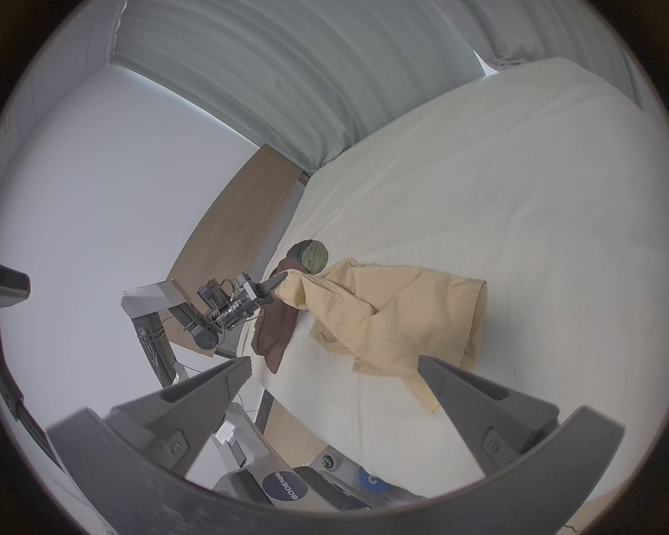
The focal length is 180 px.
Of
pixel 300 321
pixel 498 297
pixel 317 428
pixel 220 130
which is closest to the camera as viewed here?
pixel 498 297

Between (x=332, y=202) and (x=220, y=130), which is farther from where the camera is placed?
(x=220, y=130)

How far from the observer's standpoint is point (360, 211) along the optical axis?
624 mm

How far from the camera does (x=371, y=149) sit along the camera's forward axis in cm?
85.7

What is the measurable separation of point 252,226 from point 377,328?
1.066m

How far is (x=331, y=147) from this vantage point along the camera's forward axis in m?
1.183

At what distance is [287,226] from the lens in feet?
4.219

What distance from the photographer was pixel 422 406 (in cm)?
22.7

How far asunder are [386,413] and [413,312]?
18.9 cm

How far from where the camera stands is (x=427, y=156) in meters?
0.499

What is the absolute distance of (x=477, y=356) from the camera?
20.8cm

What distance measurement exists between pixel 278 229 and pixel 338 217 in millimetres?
661

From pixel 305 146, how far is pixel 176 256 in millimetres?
1163

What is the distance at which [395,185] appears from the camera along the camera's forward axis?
1.808 ft

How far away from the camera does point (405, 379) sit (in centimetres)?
26.0

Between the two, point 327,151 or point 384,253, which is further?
point 327,151

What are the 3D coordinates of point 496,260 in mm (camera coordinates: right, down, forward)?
(276, -13, 243)

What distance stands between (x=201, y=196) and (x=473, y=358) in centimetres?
142.3

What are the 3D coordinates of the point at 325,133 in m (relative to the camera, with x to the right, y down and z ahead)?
(-0.061, -0.945, 1.094)

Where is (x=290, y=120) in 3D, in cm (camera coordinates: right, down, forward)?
(-31.0, -104.3, 103.7)

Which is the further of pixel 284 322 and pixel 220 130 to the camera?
pixel 220 130

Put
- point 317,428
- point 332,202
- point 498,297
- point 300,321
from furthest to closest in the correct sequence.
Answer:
point 332,202, point 300,321, point 317,428, point 498,297

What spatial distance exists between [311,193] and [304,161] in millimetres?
411
